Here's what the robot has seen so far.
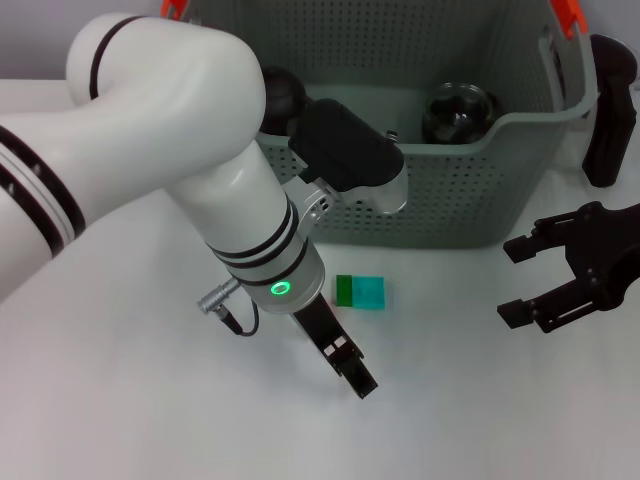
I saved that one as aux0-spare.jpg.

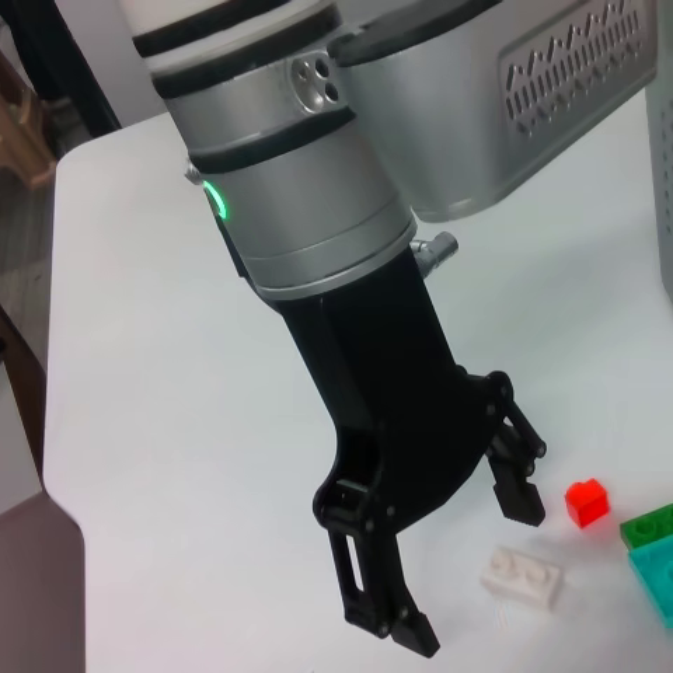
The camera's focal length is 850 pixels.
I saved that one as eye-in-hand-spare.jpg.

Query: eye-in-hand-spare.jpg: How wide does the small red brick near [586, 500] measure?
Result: About 1.8 centimetres.
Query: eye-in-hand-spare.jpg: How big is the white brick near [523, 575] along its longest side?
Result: About 3.3 centimetres.
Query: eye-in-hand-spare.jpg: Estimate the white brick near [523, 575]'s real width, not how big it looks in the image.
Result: About 1.9 centimetres.
